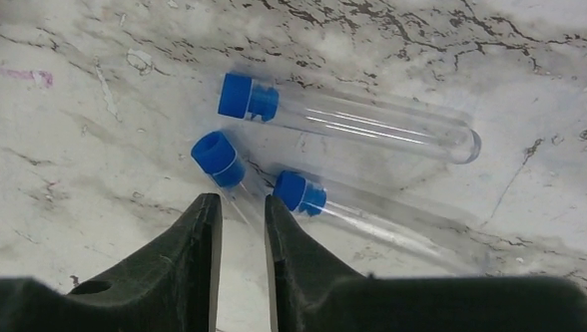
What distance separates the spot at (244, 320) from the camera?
8.4in
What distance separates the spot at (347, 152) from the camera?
6.0in
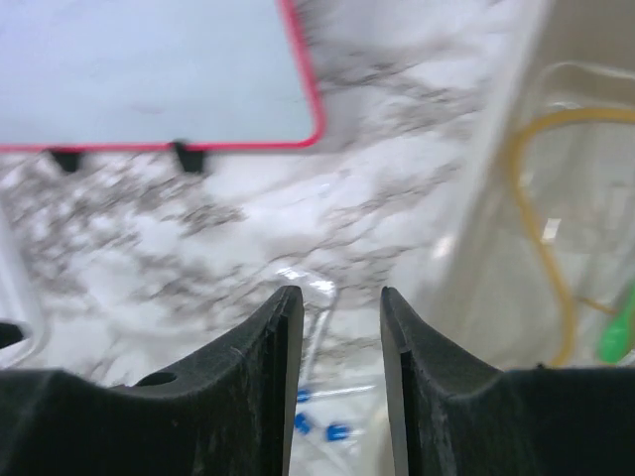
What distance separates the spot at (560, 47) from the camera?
9.5in
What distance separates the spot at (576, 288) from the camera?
11.6in
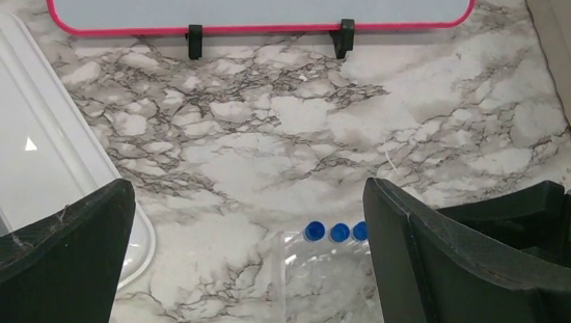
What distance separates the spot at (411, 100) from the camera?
18.6in
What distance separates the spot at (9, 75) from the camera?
15.2in
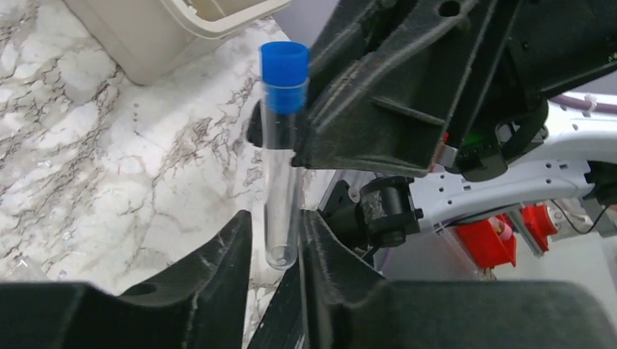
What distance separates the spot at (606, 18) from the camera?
7.6in
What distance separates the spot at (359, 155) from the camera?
5.2in
